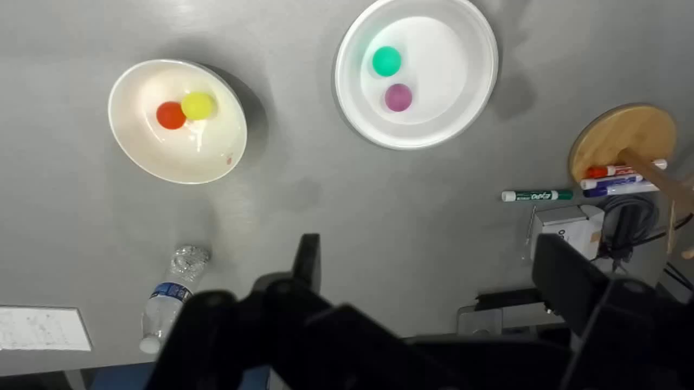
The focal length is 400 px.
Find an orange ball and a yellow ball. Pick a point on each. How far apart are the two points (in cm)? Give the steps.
Orange ball: pixel (171, 115), depth ≈ 54.9 cm
Yellow ball: pixel (198, 105), depth ≈ 53.5 cm
Offset across the image ≈ 4.4 cm
Depth offset = 54.9 - 53.5 = 1.4 cm
Straight-line distance = √(offset across the image² + depth offset²) = √(4.4² + 1.4²) = 4.6 cm
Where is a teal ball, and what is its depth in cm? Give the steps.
Position in the image: (386, 60)
Edges: (386, 46), (386, 77)
Span in the image = 77 - 46 = 31 px
Real span ≈ 3.9 cm
Distance from the camera = focal length · real span / span in the image = 400 · 3.9 / 31 = 50.3 cm
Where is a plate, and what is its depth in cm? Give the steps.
Position in the image: (442, 81)
Edges: (333, 75), (497, 75)
Span in the image = 497 - 333 = 164 px
Real span ≈ 22.7 cm
Distance from the camera = focal length · real span / span in the image = 400 · 22.7 / 164 = 55.4 cm
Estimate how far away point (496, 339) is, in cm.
9.8
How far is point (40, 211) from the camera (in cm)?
67.8
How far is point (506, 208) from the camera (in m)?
0.712
